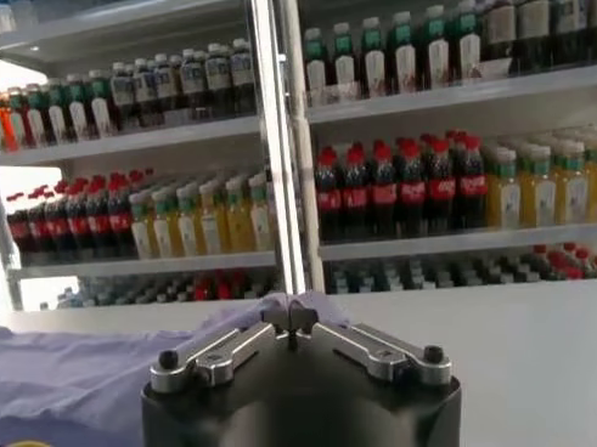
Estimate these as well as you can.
<question>How far away does pixel column 345, row 145 sit from the point where this was shot?</question>
<answer>~1289 millimetres</answer>
<question>Does the gap between the lens and pixel column 324, row 177 exceed 2000 millimetres? Yes or no?</question>
<answer>No</answer>
<question>From this vantage point, how far off is pixel column 298, row 131?</question>
<answer>~1011 millimetres</answer>
